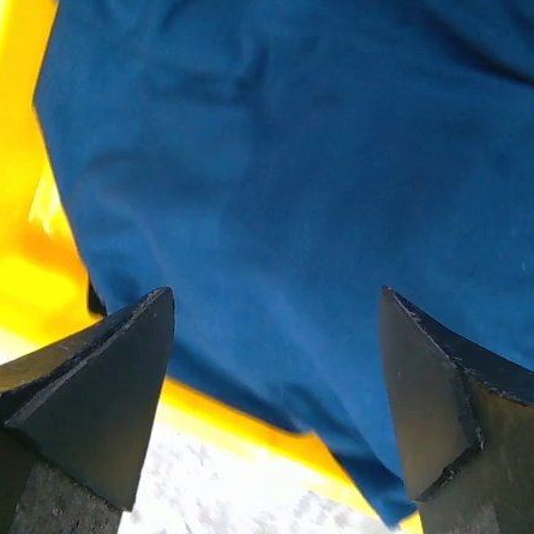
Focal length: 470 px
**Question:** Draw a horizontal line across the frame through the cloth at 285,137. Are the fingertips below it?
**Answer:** yes

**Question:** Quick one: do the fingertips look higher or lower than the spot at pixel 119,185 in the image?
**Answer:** lower

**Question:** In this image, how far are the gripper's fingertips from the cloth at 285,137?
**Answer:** 7.6 centimetres

